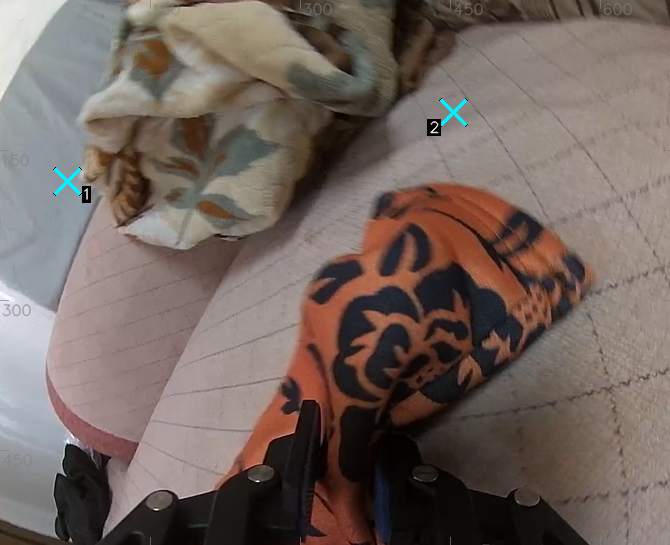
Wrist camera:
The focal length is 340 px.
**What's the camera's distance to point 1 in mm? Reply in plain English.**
The camera is 401 mm from point 1.

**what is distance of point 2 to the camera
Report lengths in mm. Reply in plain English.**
It's about 182 mm away.

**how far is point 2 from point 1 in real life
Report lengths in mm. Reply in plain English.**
About 552 mm.

